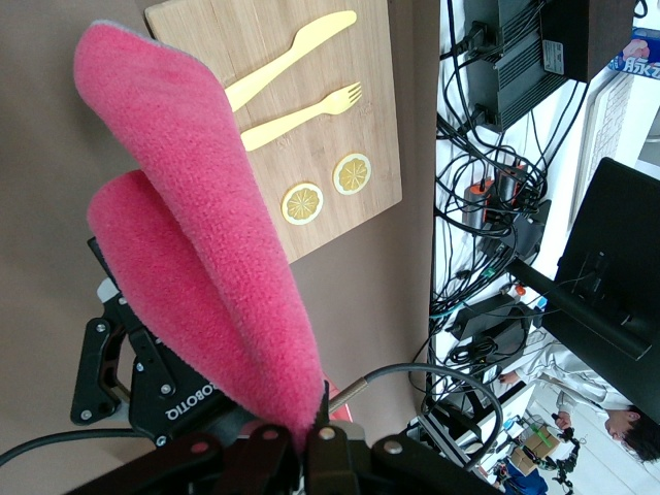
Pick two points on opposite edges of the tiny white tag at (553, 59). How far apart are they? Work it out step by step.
Actual size: about 4.1 cm
Edge pixels: (553, 41), (553, 72)
Size in the image = 72 - 41 = 31 px
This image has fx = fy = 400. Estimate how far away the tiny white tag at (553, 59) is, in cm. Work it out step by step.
Depth = focal length * actual size / size in the image = 400 * 4.1 / 31 = 52.9 cm
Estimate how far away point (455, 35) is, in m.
0.504
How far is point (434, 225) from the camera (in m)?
0.705
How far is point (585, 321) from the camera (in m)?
0.763
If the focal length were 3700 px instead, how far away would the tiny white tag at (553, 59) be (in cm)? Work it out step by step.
Depth = focal length * actual size / size in the image = 3700 * 4.1 / 31 = 489.4 cm
